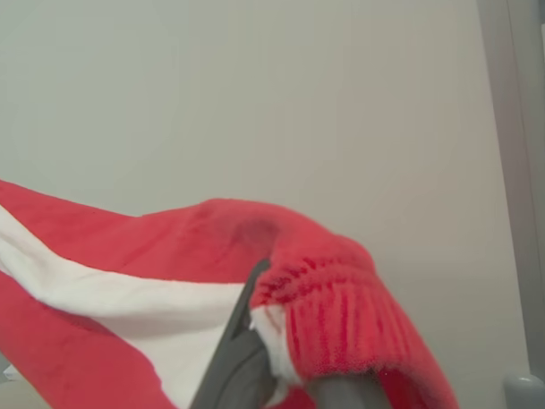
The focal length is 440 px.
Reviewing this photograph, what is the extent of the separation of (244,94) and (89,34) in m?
0.258

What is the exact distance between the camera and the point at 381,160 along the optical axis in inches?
16.13

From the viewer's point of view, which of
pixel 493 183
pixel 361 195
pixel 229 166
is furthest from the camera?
pixel 229 166

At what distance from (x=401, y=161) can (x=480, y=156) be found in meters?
0.067

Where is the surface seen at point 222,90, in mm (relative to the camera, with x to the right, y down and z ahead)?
(-56, -126, 495)

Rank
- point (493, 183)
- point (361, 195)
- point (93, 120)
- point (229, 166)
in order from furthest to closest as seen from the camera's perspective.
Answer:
point (93, 120) → point (229, 166) → point (361, 195) → point (493, 183)

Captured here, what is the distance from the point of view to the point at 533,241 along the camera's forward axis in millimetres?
352

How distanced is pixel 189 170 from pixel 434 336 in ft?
1.180

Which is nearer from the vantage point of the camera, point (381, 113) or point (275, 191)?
point (381, 113)

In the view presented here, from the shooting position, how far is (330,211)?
468 millimetres

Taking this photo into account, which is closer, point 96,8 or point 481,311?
point 481,311

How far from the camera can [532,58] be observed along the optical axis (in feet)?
1.012

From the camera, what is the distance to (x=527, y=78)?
0.314 m

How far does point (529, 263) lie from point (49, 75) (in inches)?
26.19

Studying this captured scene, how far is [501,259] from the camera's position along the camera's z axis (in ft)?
1.227

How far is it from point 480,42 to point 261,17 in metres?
0.201

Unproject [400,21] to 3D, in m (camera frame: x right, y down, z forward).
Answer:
(0.101, -0.144, 0.351)

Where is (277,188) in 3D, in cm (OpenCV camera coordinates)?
(0.6, -1.9, 50.2)

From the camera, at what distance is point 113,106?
2.034ft

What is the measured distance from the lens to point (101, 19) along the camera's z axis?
22.13 inches

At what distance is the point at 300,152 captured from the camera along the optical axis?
463 mm

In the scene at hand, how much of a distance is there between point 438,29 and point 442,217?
158 millimetres
